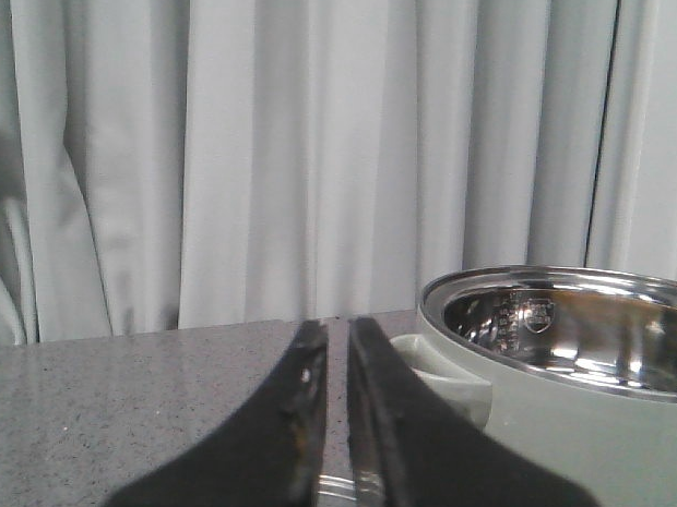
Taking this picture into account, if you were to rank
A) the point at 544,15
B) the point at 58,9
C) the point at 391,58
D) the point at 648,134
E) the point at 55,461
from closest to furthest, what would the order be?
1. the point at 55,461
2. the point at 58,9
3. the point at 391,58
4. the point at 544,15
5. the point at 648,134

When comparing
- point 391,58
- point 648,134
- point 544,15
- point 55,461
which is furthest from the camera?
point 648,134

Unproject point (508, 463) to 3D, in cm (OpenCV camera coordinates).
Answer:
(1.9, 2.4, 6.2)

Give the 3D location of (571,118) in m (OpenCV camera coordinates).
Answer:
(0.366, -0.213, 0.845)

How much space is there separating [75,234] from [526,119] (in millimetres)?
629

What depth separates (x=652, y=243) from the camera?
0.927 metres

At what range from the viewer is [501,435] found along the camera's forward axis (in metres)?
0.288

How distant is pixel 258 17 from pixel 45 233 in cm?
33.9

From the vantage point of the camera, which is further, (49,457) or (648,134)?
(648,134)

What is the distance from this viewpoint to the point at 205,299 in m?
0.683

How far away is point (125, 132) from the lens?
24.26 inches

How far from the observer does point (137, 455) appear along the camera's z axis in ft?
1.414

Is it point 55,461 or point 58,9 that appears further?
point 58,9

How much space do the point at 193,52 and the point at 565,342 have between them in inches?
19.09

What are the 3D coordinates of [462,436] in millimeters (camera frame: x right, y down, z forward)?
(16, 23, 69)

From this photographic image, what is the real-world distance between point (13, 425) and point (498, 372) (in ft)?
1.342

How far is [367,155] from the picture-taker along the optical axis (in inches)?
27.05

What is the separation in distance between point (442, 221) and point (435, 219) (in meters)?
0.012

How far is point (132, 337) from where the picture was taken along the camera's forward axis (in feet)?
2.151

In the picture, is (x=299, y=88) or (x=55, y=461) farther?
(x=299, y=88)

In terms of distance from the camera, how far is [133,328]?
679mm

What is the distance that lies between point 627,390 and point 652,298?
21.8 cm

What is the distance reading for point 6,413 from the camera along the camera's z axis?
0.483m
